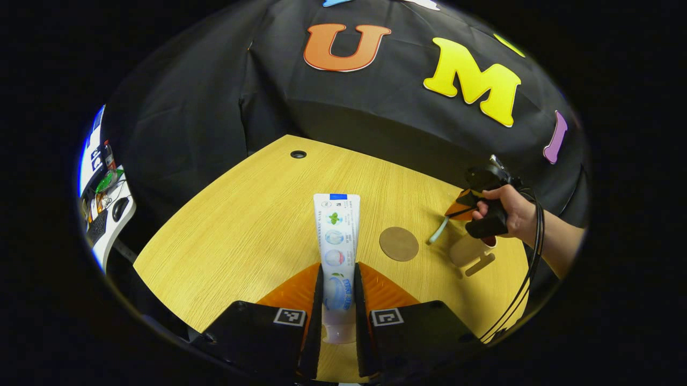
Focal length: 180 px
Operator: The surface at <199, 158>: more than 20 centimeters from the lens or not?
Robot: Yes
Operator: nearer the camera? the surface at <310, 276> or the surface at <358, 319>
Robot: That's the surface at <358, 319>.
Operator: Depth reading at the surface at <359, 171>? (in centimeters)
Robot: About 49.6 centimeters.
